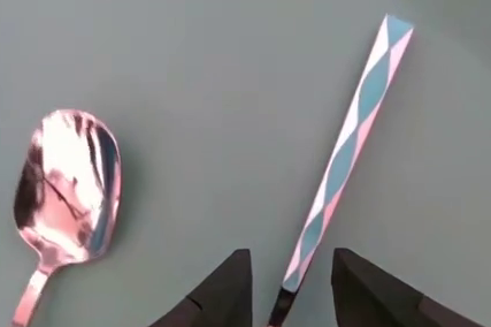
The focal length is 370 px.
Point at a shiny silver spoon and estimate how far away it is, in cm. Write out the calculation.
Location: (68, 192)
Edges: (15, 221), (108, 240)
Size in pixels = √((108 - 15)² + (240 - 221)²) = 95 px
Actual size ≈ 3.1 cm
Distance from the camera = focal length × actual size / size in pixels = 370 × 3.1 / 95 = 12.1 cm
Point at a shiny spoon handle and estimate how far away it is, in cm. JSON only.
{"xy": [20, 325], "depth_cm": 13.0}
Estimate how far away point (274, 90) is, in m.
0.135
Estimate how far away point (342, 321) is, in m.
0.099
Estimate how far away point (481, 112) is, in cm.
13.2
